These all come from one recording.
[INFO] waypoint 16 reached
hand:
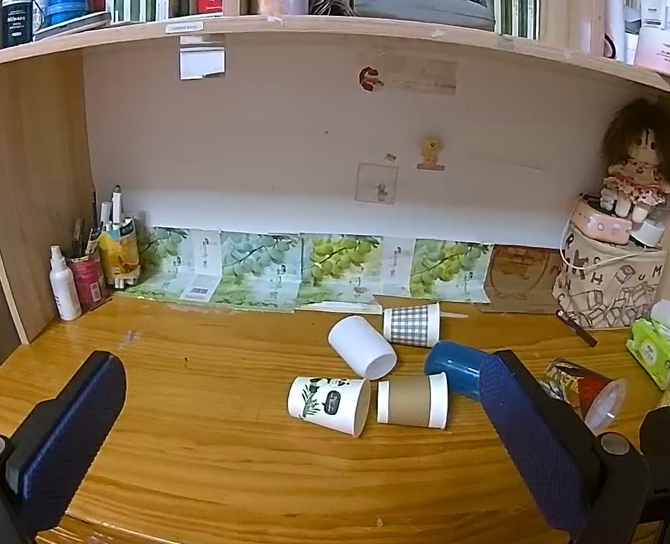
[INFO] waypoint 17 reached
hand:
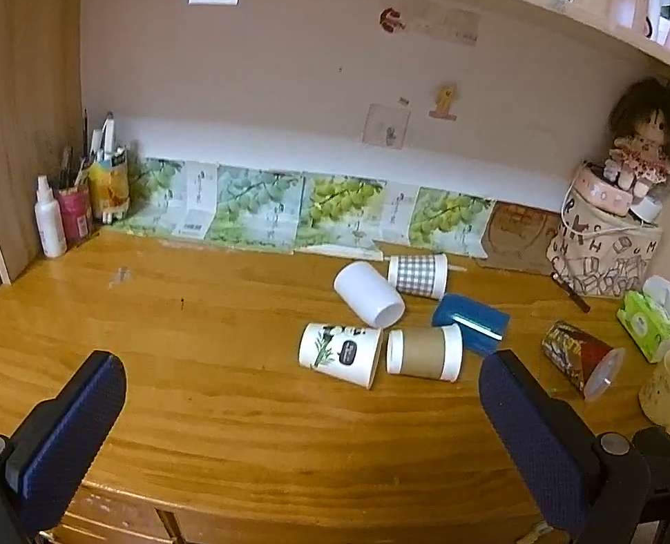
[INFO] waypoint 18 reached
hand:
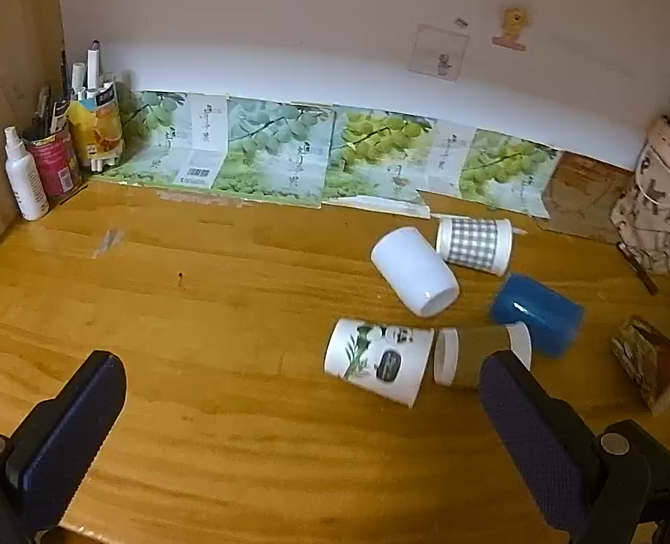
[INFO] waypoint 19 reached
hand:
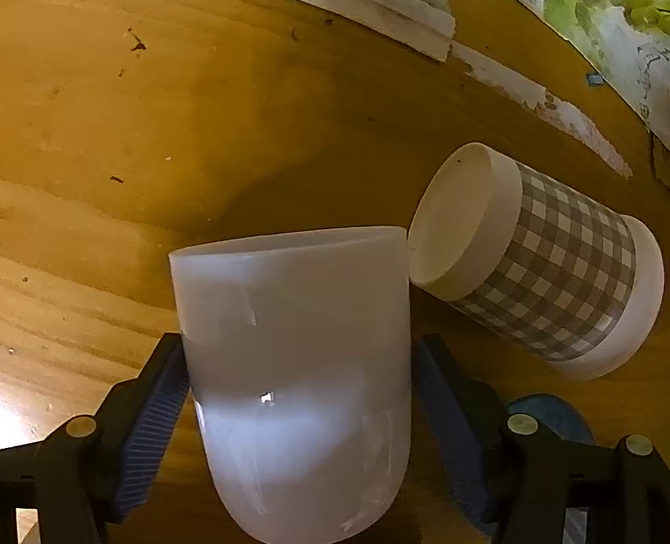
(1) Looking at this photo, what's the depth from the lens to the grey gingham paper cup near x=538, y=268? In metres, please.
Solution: roughly 0.116 m
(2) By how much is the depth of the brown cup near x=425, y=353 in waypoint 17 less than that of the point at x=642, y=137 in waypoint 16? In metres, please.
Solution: 0.102 m
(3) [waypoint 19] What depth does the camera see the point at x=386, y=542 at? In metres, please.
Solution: roughly 0.177 m
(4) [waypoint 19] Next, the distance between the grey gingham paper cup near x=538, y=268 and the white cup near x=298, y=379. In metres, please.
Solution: roughly 0.076 m
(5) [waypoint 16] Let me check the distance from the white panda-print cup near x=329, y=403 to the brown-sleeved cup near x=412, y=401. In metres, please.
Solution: roughly 0.098 m
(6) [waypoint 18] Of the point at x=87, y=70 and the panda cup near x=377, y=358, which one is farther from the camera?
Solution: the point at x=87, y=70
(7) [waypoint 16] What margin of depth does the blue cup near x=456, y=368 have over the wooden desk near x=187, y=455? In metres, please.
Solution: roughly 0.103 m
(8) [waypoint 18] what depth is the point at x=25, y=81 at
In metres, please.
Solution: roughly 0.408 m
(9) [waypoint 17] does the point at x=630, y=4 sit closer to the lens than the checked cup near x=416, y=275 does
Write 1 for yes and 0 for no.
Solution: 1
